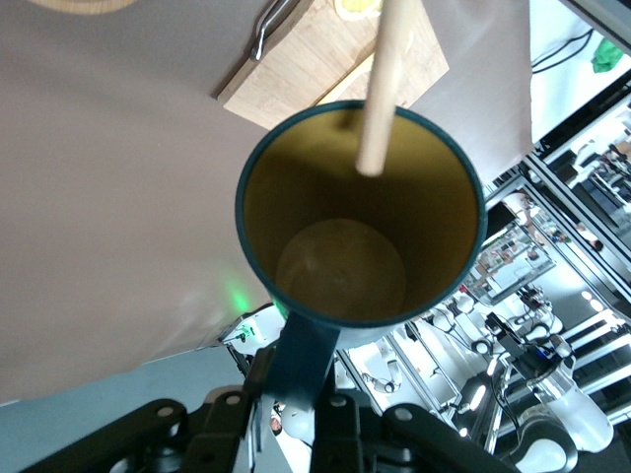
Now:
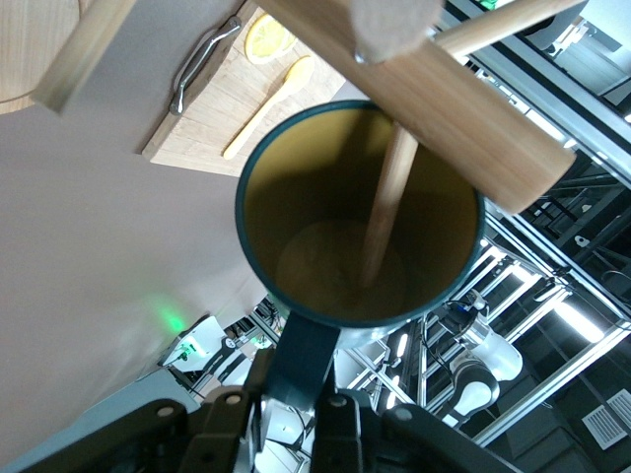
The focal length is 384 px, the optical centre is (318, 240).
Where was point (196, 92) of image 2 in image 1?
[277, 39]
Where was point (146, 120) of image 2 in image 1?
[224, 62]
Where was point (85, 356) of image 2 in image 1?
[147, 304]
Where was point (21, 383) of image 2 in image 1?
[88, 311]
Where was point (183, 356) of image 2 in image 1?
[242, 337]
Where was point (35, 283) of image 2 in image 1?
[105, 210]
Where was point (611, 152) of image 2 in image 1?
out of view
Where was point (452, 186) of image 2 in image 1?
moved
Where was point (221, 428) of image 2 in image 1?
on the gripper
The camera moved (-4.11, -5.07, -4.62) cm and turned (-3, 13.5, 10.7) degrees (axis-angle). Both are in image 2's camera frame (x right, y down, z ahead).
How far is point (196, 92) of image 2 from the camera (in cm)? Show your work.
Same point in image 1: (277, 39)
Lens distortion: small
Corrected for the turn = (277, 39) rotated by (3, -13.5, -10.7) degrees = (135, 19)
Shift in y = 19 - 92 = -73 px
Pixels from centre = 19 - 240 = -221 px
Depth = (focal length × move down - pixels from centre × move ahead) / shift = (384 × (-5.07) - (-221) × (-4.62)) / (-73) = (-1946.88 - 1021.02) / (-73) = -2967.9 / (-73) = 40.7 cm
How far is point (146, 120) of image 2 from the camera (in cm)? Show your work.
Same point in image 1: (224, 62)
Lens distortion: small
Corrected for the turn = (224, 62) rotated by (3, -13.5, -10.7) degrees = (77, 49)
Shift in y = 49 - 120 = -71 px
Pixels from centre = 49 - 240 = -191 px
Depth = (focal length × move down - pixels from centre × move ahead) / shift = (384 × (-5.07) - (-191) × (-4.62)) / (-71) = (-1946.88 - 882.42) / (-71) = -2829.3 / (-71) = 39.8 cm
